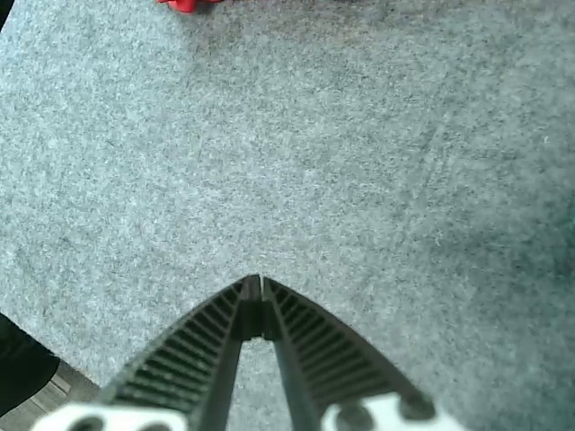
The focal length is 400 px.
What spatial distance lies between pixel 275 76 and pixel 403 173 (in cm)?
10.8

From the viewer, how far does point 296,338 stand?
0.101m

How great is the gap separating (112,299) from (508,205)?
0.263 meters

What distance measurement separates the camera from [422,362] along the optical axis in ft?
0.730

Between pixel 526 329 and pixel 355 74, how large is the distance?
0.174m

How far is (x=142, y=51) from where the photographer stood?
1.021 feet

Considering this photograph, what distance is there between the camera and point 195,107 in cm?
29.0

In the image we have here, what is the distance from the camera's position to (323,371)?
0.089 metres

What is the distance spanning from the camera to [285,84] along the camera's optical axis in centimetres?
27.0

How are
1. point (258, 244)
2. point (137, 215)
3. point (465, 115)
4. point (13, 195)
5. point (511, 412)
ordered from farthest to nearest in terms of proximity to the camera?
point (13, 195), point (137, 215), point (258, 244), point (465, 115), point (511, 412)

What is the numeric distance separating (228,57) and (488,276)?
218mm

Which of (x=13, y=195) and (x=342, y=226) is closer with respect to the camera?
(x=342, y=226)

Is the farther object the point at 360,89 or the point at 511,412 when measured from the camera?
the point at 360,89

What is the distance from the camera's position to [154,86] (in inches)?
11.94

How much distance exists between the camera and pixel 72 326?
11.78 inches

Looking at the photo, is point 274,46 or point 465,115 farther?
point 274,46

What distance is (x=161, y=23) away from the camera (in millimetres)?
309

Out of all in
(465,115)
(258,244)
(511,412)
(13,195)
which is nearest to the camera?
(511,412)

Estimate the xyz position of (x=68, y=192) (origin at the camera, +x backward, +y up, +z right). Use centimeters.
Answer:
(-31.7, 1.9, -16.9)

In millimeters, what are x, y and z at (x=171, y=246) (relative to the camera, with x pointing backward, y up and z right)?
(-283, -21, -80)

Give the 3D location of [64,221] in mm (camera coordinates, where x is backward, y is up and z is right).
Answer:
(-314, -4, -171)

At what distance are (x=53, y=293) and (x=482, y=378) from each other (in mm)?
296

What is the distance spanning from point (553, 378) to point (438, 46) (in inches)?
7.53
